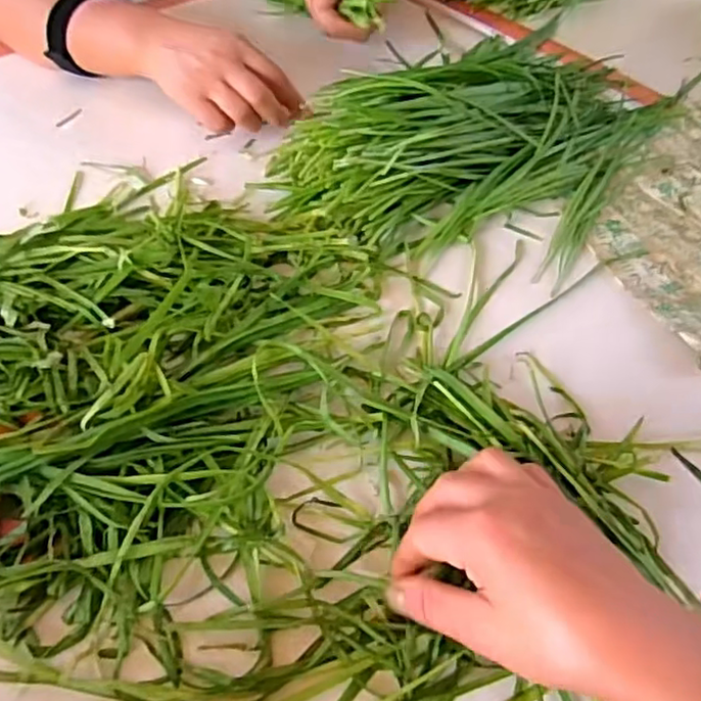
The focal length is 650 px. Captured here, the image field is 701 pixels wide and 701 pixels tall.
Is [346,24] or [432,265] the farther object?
[346,24]

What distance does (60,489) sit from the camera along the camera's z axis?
345 millimetres

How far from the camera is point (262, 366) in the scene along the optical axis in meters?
0.401

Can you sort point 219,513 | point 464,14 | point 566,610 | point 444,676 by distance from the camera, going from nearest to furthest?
point 566,610 → point 444,676 → point 219,513 → point 464,14

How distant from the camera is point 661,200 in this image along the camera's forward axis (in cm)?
52.3

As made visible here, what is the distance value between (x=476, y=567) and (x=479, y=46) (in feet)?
1.875

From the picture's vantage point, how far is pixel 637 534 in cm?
34.2

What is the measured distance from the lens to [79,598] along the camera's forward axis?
1.047ft

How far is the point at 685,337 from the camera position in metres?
0.426

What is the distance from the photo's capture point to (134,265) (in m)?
0.428

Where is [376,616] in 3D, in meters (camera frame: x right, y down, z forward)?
(0.013, 0.131, 0.324)

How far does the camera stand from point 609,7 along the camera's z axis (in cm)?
74.0

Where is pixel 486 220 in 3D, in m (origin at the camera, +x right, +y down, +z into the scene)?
(0.106, -0.102, 0.502)

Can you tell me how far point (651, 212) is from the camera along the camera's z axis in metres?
0.514

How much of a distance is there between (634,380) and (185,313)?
0.970 ft

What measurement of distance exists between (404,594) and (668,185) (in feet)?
1.368

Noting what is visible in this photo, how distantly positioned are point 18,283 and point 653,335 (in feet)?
1.367

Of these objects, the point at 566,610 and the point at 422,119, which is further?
the point at 422,119

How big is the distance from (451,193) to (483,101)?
0.266ft

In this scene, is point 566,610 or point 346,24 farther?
point 346,24

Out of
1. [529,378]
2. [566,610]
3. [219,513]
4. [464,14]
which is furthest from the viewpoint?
[464,14]

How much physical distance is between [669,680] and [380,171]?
0.346m

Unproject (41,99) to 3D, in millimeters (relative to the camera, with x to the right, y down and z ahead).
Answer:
(-274, -224, 594)
